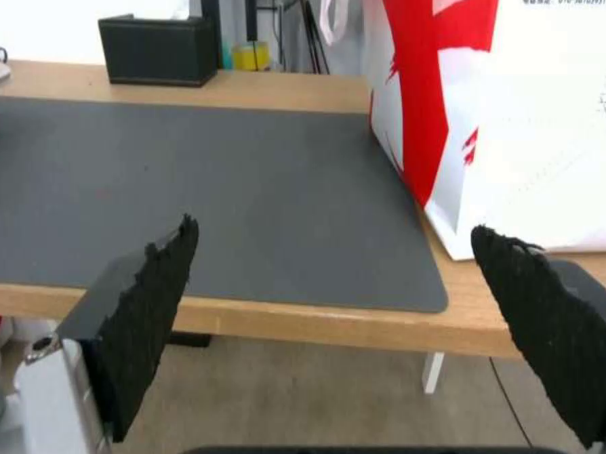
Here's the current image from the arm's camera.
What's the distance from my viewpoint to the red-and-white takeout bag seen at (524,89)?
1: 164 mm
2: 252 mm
2

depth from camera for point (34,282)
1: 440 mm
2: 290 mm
2

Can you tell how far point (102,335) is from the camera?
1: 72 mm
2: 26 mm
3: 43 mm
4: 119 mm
1

